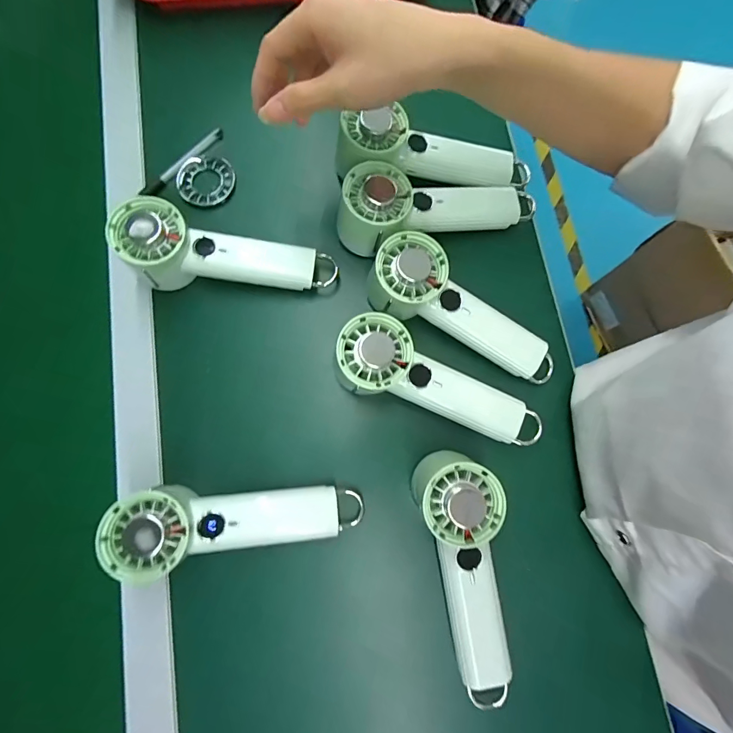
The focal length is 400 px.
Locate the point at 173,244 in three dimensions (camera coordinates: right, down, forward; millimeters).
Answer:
(-171, -109, 354)

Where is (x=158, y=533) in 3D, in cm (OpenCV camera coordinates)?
(-15.4, 12.4, 29.5)

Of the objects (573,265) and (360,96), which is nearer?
(360,96)

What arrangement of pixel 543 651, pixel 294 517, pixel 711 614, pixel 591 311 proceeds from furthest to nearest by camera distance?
pixel 591 311
pixel 543 651
pixel 294 517
pixel 711 614

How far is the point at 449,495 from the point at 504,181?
32.0 cm

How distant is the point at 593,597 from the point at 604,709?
0.10 meters

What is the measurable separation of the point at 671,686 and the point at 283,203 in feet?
2.00

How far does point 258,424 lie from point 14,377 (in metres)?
0.26

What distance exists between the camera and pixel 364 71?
0.26 m

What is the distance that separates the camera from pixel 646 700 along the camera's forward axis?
0.38 m

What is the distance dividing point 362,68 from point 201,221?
0.28m

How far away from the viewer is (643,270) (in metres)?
0.94

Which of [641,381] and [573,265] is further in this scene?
[573,265]

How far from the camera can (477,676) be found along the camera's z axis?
31.7 cm

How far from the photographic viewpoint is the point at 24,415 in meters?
0.42

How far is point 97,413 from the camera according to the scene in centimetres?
46.2

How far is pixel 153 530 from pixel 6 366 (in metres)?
0.28

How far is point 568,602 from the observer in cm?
43.3

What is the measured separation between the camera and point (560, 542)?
17.77 inches

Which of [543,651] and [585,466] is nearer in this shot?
[585,466]

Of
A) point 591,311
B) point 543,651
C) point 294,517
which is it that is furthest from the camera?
point 591,311

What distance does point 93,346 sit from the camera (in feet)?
1.58

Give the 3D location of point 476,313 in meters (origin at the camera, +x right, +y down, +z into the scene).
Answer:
(0.101, -0.048, 0.365)
